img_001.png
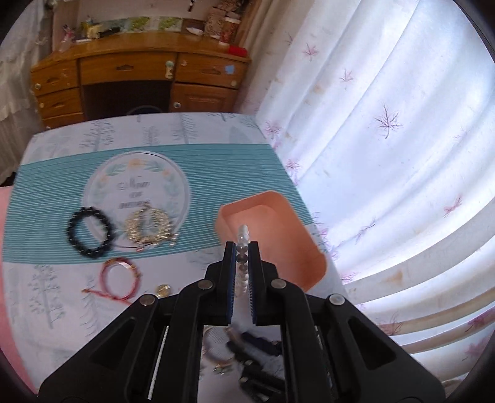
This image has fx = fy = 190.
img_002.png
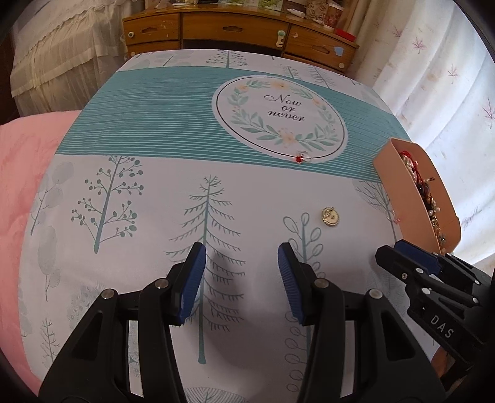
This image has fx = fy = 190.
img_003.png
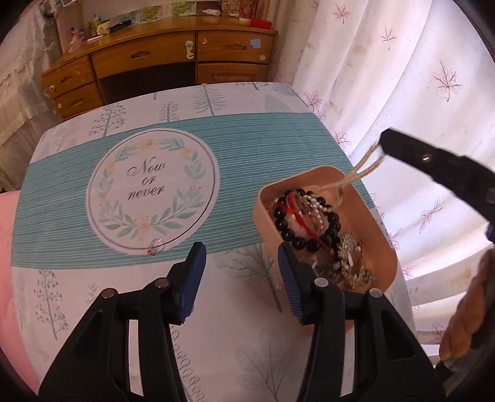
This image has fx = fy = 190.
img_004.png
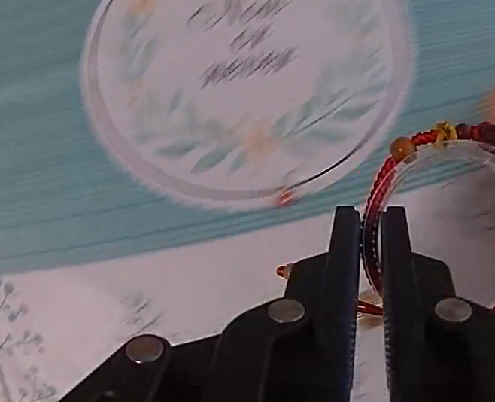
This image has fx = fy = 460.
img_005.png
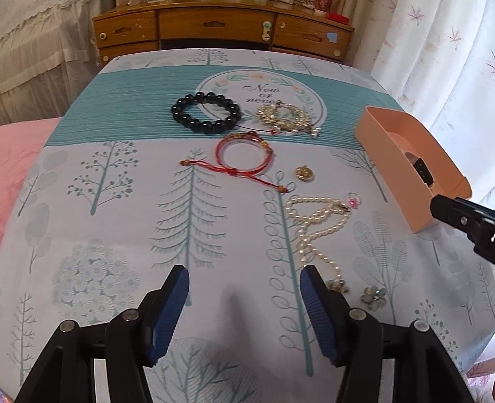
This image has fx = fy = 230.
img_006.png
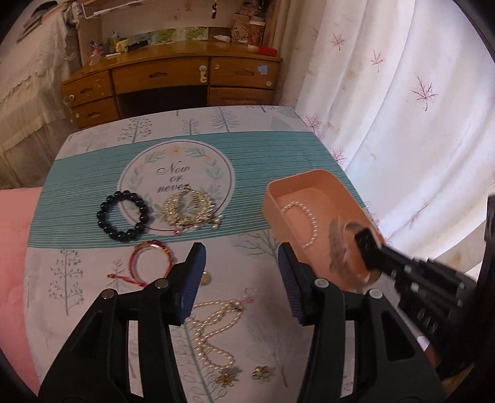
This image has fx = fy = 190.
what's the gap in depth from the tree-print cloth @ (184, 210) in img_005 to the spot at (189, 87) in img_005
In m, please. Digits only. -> 0.131
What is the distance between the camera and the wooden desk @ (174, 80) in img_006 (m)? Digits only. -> 0.760
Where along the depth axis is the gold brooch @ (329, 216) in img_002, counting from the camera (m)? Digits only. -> 0.170
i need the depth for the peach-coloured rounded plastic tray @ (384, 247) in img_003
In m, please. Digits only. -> 0.188
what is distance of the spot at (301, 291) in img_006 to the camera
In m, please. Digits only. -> 0.072
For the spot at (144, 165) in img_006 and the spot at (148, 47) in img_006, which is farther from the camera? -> spot at (148, 47) in img_006
